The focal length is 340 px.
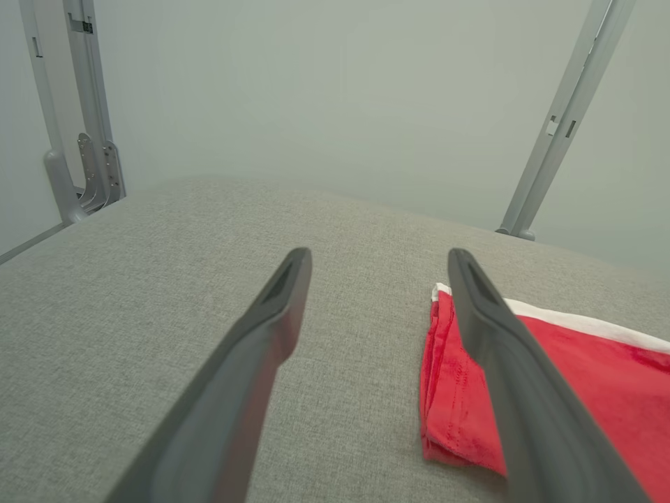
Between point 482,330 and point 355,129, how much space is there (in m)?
0.709

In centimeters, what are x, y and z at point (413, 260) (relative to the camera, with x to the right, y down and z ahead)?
(8.2, 0.9, 34.7)

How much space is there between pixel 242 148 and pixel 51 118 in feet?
1.239

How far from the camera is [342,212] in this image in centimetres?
43.2

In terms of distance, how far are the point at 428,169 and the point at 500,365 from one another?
71.7cm

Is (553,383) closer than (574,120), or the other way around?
(553,383)

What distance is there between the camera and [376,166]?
756 mm

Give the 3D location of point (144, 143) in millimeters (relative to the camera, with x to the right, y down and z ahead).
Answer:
(-461, -263, 853)

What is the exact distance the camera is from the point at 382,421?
0.208 m

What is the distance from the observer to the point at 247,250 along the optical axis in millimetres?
335

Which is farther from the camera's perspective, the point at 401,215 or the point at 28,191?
the point at 28,191

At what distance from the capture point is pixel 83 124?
85.0cm

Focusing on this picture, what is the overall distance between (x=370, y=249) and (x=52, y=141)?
76.2cm

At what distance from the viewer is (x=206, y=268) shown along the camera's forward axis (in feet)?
1.010

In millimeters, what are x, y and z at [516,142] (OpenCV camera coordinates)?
(378, -229, 662)

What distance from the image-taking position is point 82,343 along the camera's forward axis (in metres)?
0.237

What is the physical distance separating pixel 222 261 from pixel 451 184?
0.578 meters

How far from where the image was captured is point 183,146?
2.741 feet

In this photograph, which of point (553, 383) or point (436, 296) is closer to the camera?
point (553, 383)

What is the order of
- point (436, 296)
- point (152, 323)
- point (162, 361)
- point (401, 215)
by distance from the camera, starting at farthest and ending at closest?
point (401, 215)
point (436, 296)
point (152, 323)
point (162, 361)

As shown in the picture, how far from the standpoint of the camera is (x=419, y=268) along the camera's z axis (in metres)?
0.337

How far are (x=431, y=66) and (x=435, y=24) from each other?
7.1 centimetres

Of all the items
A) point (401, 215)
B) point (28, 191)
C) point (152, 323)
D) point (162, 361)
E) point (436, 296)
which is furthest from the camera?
point (28, 191)
